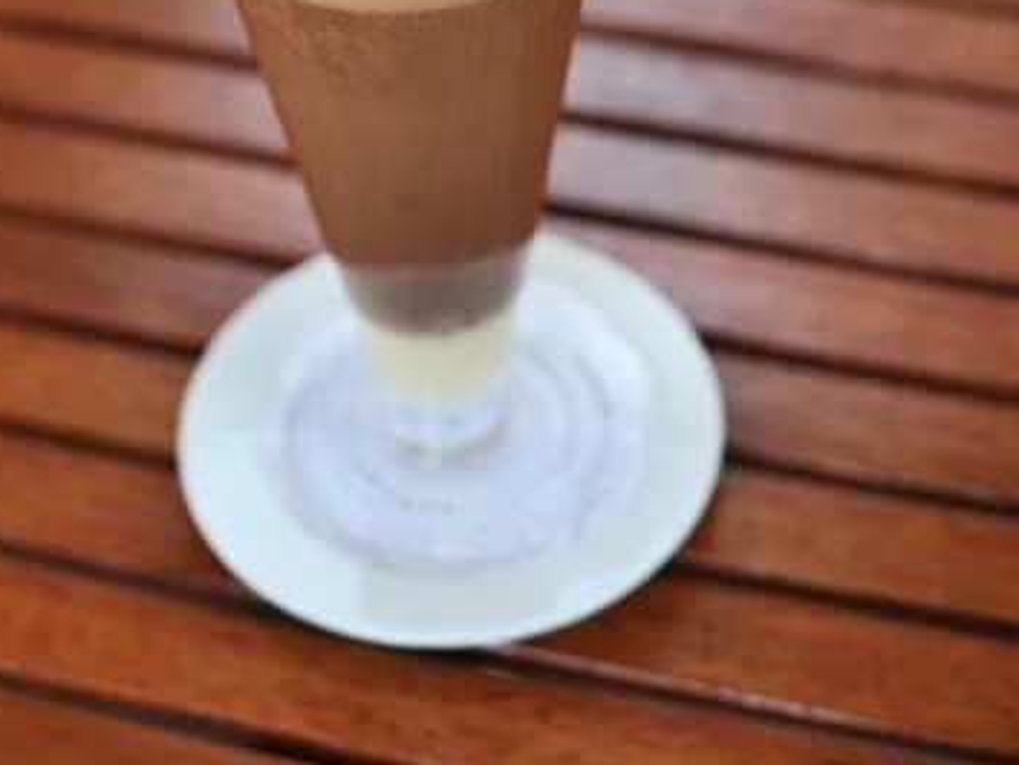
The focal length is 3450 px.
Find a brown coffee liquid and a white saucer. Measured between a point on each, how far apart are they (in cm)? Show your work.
Brown coffee liquid: at (411, 1), depth: about 64.6 cm
White saucer: at (466, 596), depth: about 69.5 cm
Gap across the image: about 12.2 cm
Depth gap = 69.5 - 64.6 = 4.9 cm
Total distance = sqrt(gap across the image^2 + depth gap^2) = sqrt(12.2^2 + 4.9^2) = 13.1 cm
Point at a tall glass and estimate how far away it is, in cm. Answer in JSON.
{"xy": [425, 180], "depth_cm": 68.7}
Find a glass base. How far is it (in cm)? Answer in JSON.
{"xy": [469, 446], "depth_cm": 74.3}
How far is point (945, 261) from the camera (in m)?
0.767
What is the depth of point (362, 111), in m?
0.673
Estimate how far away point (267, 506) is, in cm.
72.0
